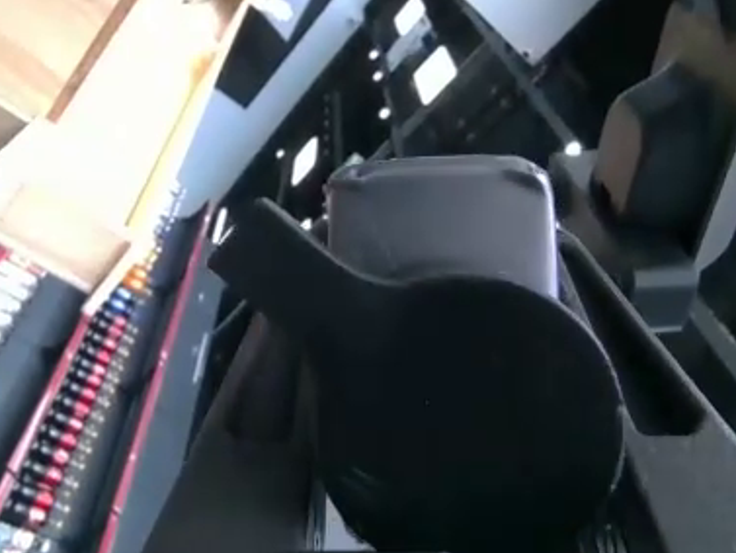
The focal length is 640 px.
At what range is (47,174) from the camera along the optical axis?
88.0cm

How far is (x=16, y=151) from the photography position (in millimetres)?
717

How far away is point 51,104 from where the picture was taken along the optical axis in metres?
0.83

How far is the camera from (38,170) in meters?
0.87
